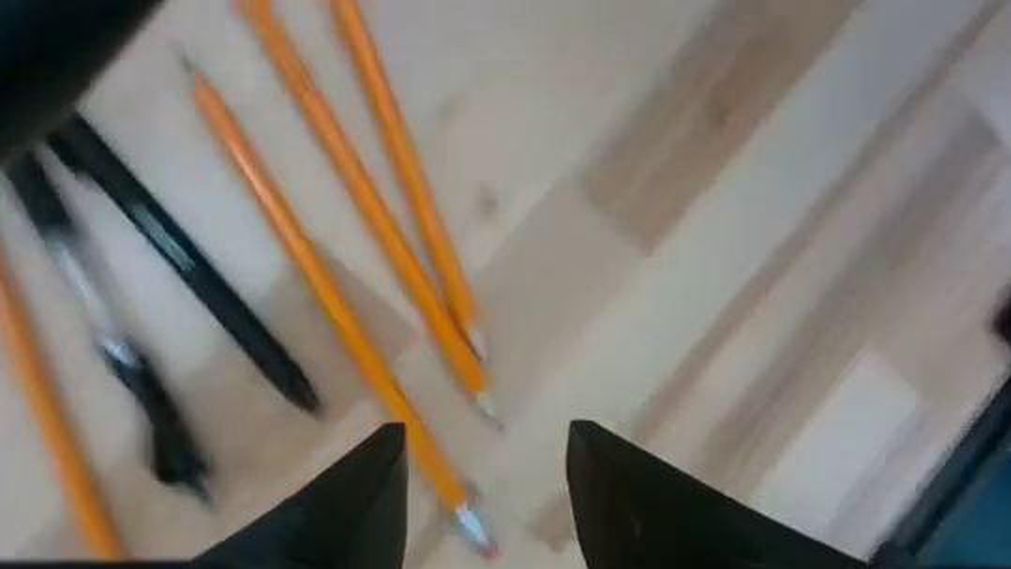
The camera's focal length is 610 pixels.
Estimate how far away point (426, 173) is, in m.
0.202
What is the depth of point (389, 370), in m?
0.199
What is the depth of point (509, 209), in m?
0.207
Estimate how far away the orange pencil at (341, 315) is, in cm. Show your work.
True span ~ 18.4 cm
Edge pixels: (191, 73), (490, 555)
Apparent span = sqrt((490 - 191)**2 + (555 - 73)**2) = 567 px
Depth = focal length * true span / apparent span = 610 * 18.4 / 567 = 19.8 cm
